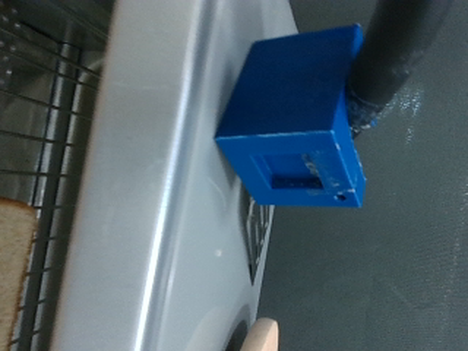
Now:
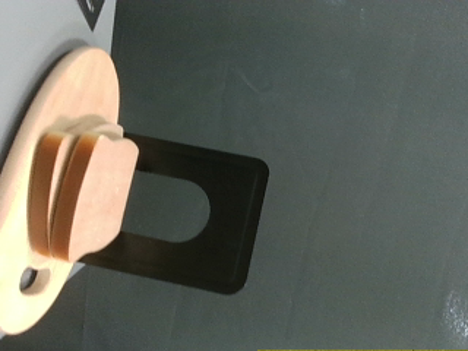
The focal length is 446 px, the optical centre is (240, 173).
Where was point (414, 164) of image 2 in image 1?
out of view
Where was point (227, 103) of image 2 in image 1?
[373, 320]
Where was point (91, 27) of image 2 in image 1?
[252, 281]
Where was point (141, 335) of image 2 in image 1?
out of view
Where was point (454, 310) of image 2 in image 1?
out of view
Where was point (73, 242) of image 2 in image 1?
out of view
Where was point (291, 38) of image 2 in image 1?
[456, 244]
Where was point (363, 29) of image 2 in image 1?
out of view
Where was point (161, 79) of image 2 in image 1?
[288, 287]
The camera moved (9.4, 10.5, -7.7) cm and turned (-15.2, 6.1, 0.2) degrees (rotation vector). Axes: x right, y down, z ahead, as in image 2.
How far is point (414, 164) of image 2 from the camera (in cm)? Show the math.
Match in image 1: out of view, so can't triangulate
Depth by eye ≈ 50.9 cm
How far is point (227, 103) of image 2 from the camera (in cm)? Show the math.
Match in image 1: (373, 320)
Lens distortion: small
Without the rotation = (373, 320) rotated by (15.2, -6.1, -0.2) degrees = (318, 194)
Parallax in x = 318 - 227 = 91 px
Pixels from centre = 318 - 240 = 78 px
Depth = (focal length * move right - pixels from centre * move ahead) / parallax = (446 * 9.4 - 78 * (-7.7)) / 91 = (4192.4 - (-600.6)) / 91 = 4793 / 91 = 52.7 cm
